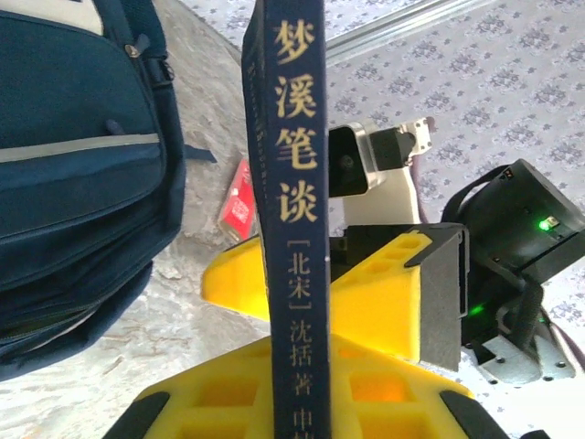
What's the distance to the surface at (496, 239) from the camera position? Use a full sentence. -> The distance from the camera to the surface at (496, 239) is 9 inches.
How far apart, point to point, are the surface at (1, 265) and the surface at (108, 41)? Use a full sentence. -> Taking depth into account, the surface at (1, 265) and the surface at (108, 41) are 9 inches apart.
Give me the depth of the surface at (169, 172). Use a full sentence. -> The estimated depth of the surface at (169, 172) from the camera is 15 inches.
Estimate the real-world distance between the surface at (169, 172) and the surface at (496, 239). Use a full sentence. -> A straight line from the surface at (169, 172) to the surface at (496, 239) would be 12 inches long.
